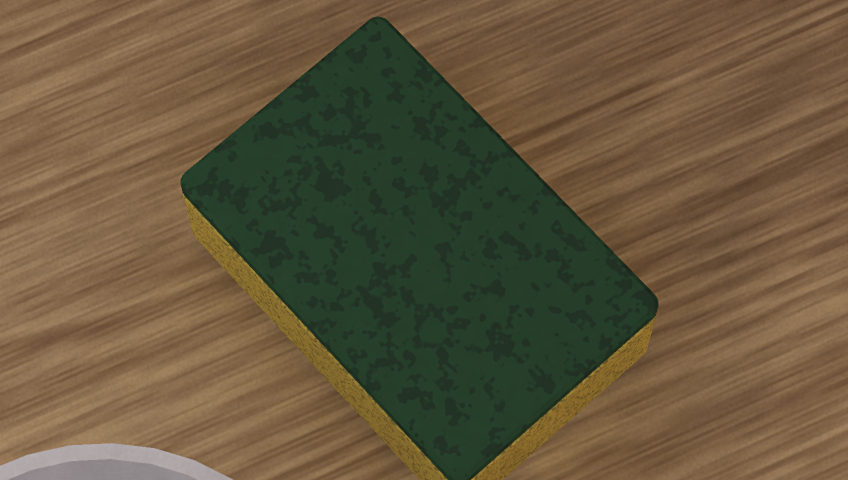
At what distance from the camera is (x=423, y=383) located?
58.9cm

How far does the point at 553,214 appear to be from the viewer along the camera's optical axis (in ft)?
1.970

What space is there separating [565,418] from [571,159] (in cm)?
6.4

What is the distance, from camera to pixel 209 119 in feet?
2.115

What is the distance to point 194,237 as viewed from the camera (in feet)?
2.085

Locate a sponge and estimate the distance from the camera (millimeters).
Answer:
(418, 260), 597 millimeters

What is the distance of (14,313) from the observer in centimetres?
63.0

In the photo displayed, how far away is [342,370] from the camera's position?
0.599 metres

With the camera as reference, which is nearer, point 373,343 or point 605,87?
point 373,343

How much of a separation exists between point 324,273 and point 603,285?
60 mm

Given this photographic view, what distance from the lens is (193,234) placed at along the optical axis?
633 millimetres

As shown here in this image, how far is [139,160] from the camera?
2.105ft

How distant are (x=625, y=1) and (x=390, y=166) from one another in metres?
0.084

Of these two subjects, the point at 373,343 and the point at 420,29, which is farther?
the point at 420,29

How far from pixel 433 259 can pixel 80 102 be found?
0.102 metres

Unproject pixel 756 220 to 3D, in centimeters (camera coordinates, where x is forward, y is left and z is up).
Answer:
(63.7, -7.6, 0.4)

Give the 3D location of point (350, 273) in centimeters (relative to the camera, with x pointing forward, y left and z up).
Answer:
(59.6, 1.6, -0.7)
